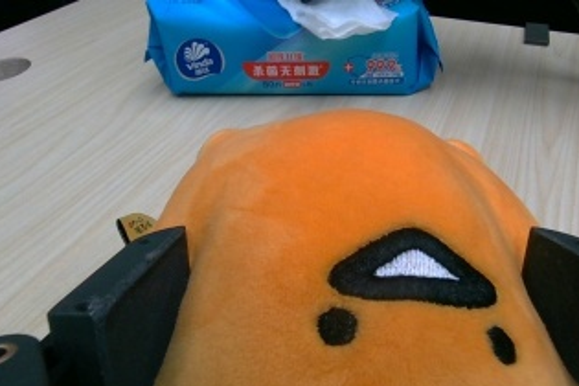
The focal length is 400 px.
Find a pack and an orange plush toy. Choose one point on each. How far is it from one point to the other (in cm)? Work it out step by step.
Pack: at (289, 46), depth ≈ 27.3 cm
Orange plush toy: at (344, 212), depth ≈ 8.3 cm
Offset across the image ≈ 12.0 cm
Depth offset = 27.3 - 8.3 = 19.0 cm
Distance = √(offset across the image² + depth offset²) = √(12.0² + 19.0²) = 22.5 cm
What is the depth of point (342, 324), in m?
0.07
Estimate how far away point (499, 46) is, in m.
0.36
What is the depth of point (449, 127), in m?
0.27
